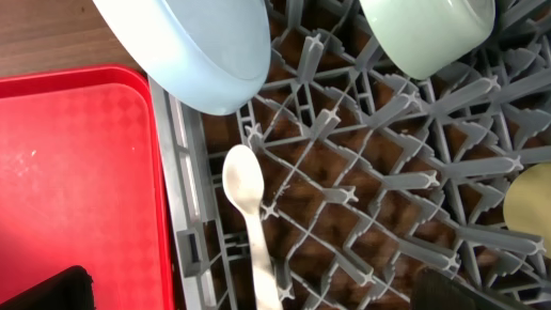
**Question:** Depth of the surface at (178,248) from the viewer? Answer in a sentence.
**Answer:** From the lens, the surface at (178,248) is about 21.2 cm away.

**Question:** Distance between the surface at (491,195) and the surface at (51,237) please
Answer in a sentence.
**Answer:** The straight-line distance between the surface at (491,195) and the surface at (51,237) is 38.7 cm.

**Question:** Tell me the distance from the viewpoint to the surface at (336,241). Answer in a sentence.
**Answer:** The camera sees the surface at (336,241) at a depth of 31.1 cm.

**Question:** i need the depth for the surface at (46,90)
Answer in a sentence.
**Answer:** The surface at (46,90) lies at roughly 31.9 cm from the camera.

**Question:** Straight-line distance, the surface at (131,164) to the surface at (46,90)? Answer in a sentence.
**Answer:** In the real scene, the surface at (131,164) and the surface at (46,90) are separated by 11.3 cm, point to point.

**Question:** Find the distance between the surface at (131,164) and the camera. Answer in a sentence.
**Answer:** Looking through the camera, the surface at (131,164) is about 31.5 cm away.

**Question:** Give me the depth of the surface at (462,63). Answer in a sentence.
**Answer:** The range from the camera to the surface at (462,63) is 30.3 cm.

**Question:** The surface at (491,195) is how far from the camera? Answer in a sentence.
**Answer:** The distance from the camera to the surface at (491,195) is 29.2 cm.

